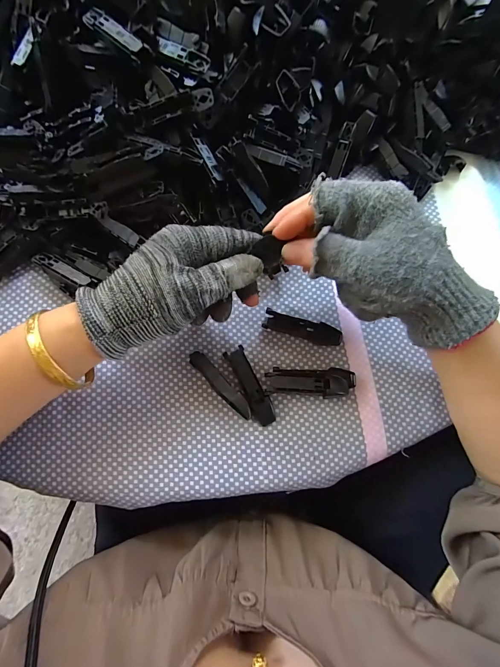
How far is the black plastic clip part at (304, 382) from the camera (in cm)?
25.4
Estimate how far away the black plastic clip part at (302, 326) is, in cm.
27.2
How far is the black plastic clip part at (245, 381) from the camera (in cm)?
25.5
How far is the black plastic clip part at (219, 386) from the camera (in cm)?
25.1
